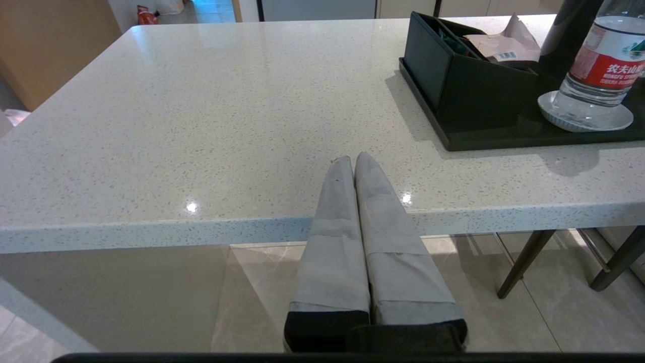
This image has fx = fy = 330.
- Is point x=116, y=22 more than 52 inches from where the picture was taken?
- yes
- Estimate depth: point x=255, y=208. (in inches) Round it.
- 13 inches
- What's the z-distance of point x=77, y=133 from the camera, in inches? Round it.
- 17 inches
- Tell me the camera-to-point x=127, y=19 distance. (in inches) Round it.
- 119 inches
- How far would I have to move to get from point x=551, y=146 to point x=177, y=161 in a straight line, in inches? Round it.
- 18 inches
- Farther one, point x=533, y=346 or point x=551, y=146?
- point x=533, y=346
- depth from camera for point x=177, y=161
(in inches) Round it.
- 15 inches
